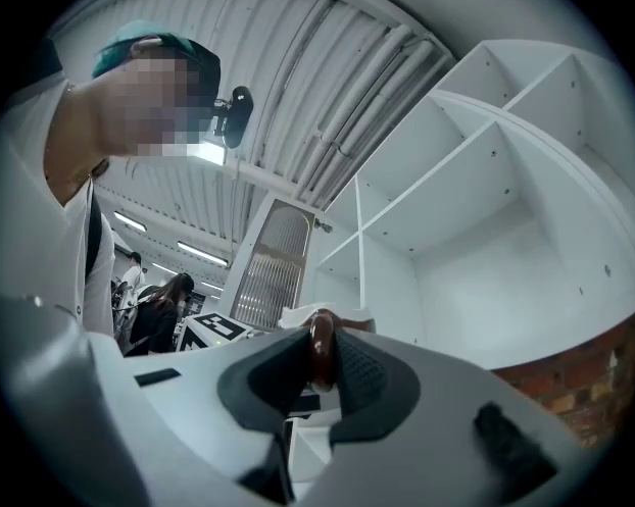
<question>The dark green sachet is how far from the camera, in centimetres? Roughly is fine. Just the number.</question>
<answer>Not in this picture</answer>
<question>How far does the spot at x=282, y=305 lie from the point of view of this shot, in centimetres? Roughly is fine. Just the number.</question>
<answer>51</answer>
